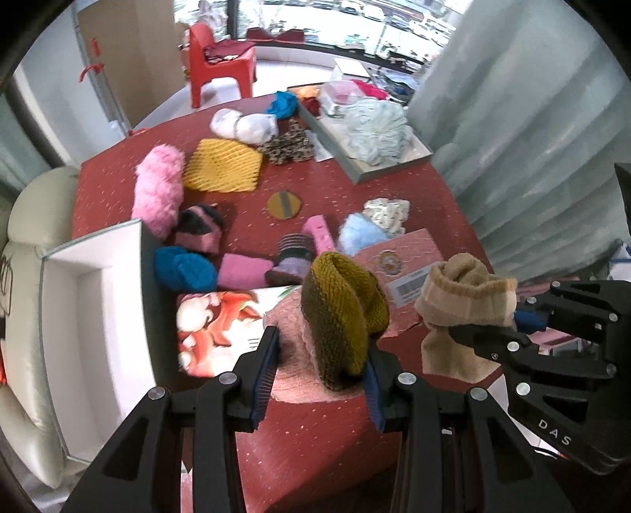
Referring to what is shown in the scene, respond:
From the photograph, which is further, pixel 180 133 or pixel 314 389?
pixel 180 133

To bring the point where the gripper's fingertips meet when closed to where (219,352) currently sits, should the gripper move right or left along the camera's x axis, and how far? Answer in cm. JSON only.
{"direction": "left", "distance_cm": 9.7}

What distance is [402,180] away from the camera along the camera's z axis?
0.411 meters

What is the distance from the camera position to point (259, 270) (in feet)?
0.965

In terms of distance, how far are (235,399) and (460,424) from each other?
8.0 centimetres

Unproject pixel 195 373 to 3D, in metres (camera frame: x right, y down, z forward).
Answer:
(-0.122, 0.103, 0.204)

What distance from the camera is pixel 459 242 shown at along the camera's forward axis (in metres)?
0.391

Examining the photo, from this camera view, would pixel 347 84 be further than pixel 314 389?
Yes

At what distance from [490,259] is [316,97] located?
80.5 centimetres

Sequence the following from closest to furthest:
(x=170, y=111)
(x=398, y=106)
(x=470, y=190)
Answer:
(x=398, y=106), (x=470, y=190), (x=170, y=111)

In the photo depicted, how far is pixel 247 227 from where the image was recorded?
32.9cm

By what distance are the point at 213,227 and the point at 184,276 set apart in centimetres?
7.9

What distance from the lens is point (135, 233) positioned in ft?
0.737

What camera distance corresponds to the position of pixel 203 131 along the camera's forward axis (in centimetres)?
37.3

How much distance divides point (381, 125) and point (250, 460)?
19.71 inches

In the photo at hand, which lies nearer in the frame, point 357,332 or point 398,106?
point 357,332

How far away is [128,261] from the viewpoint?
275 millimetres

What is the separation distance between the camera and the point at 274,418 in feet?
0.845

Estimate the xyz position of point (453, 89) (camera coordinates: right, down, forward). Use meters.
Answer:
(0.237, -0.318, 0.292)

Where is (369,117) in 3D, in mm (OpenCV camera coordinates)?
(78, -234, 316)

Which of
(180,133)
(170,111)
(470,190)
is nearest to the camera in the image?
(180,133)

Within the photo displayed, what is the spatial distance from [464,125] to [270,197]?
0.430 metres

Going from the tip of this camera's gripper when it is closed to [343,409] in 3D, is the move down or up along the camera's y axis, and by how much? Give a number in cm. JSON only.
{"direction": "down", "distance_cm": 14.5}

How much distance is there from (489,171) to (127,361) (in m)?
0.704

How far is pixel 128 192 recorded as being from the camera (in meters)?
0.310

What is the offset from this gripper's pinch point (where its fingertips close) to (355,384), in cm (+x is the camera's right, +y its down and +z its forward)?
(1.6, 1.5, -3.3)

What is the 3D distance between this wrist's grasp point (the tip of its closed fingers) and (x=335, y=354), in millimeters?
40
